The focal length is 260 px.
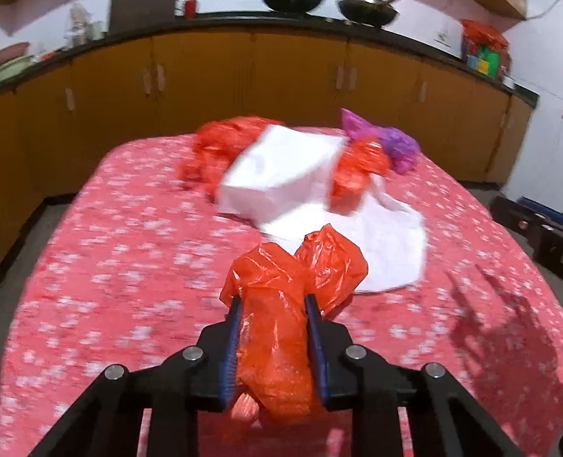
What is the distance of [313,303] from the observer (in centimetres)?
10.5

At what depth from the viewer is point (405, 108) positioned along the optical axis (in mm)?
1066

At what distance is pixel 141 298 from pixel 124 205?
0.13 metres

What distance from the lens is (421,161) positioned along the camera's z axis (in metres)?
0.40

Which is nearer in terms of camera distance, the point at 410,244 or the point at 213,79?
the point at 410,244

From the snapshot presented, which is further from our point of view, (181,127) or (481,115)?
(481,115)

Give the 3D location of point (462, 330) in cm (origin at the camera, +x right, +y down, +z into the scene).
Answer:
(13.8, 7.6, 15.5)

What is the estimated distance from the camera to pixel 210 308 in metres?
0.16

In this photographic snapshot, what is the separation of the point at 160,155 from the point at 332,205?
245 mm

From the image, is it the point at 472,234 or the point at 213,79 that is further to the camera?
the point at 213,79

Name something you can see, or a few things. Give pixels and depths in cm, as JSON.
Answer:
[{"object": "crumpled orange plastic bag", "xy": [277, 301], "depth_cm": 10.3}, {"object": "white bag", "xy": [285, 168], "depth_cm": 22.4}]

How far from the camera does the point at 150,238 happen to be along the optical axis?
20.9 centimetres

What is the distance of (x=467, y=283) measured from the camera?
0.19 meters

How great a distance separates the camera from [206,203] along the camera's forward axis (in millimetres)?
254

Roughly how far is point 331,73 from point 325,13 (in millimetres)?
653

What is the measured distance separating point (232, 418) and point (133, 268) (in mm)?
148

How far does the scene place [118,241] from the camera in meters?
0.20

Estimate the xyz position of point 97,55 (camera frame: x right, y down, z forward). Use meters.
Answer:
(-0.715, -0.693, 0.676)
